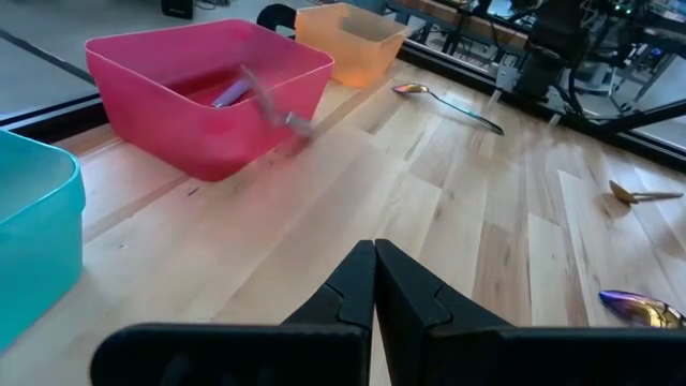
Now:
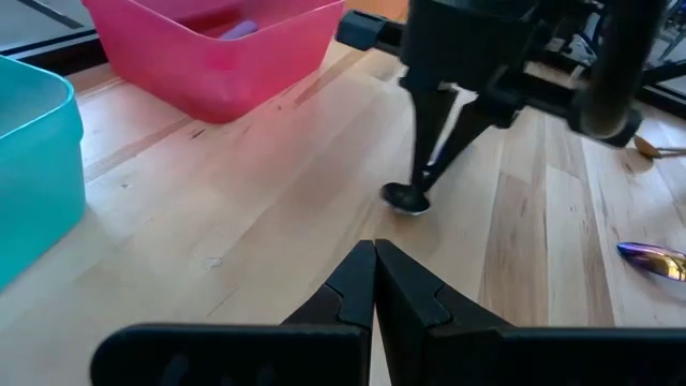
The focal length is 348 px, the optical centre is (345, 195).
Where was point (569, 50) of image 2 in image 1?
[546, 100]
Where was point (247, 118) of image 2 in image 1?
[240, 174]
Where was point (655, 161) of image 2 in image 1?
[632, 206]
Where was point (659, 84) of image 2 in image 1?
[633, 130]
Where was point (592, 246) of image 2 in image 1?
[574, 294]
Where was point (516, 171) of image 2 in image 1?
[499, 220]
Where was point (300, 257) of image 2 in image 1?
hidden
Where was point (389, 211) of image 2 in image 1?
hidden
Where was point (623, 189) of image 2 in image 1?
[602, 235]
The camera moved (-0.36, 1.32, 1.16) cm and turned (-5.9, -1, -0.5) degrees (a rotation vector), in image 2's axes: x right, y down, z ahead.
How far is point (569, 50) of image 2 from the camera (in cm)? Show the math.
Same point in image 1: (546, 100)
Lens distortion: small
With the camera's turn undone = (546, 100) rotated by (5.9, 1, 0.5) degrees = (562, 61)
Parallax in y = 61 - 50 = 11 px
Pixels from centre = 61 - 195 = -134 px
Depth = (focal length * move down - pixels from centre * move ahead) / parallax = (348 * 1.32 - (-134) * 1.16) / 11 = (459.36 - (-155.44)) / 11 = 614.8 / 11 = 55.9 cm
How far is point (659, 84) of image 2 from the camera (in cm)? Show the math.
Same point in image 1: (633, 130)
Lens distortion: small
With the camera's turn undone = (633, 130) rotated by (5.9, 1, 0.5) degrees = (652, 93)
Parallax in y = 93 - 84 = 9 px, too small to triangulate
Estimated depth ≈ 57.0 cm
